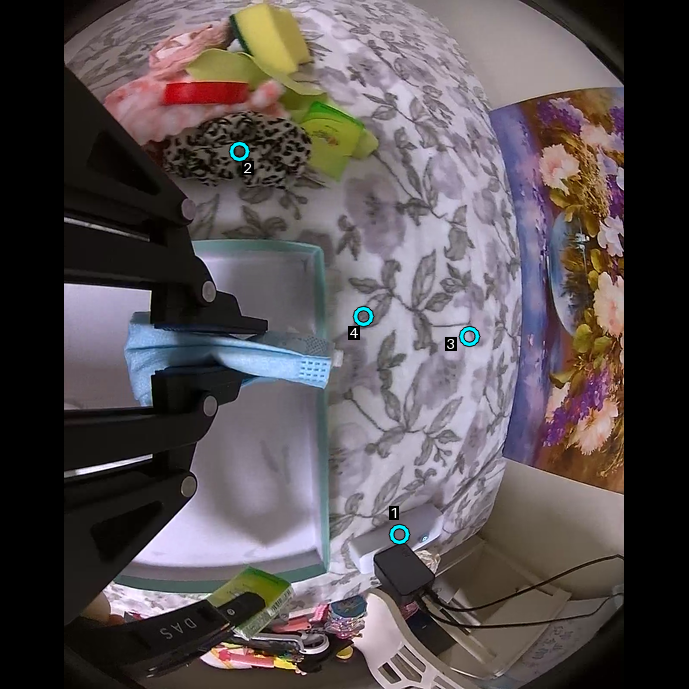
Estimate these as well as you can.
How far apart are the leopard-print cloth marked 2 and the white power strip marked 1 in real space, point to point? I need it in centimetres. approximately 37 centimeters
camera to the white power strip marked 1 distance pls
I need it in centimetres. approximately 23 centimeters
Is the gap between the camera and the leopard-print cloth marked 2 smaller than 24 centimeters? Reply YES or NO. YES
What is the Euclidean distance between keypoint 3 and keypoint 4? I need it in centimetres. approximately 13 centimeters
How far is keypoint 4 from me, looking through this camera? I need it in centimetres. approximately 21 centimeters
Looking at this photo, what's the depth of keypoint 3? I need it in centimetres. approximately 25 centimeters
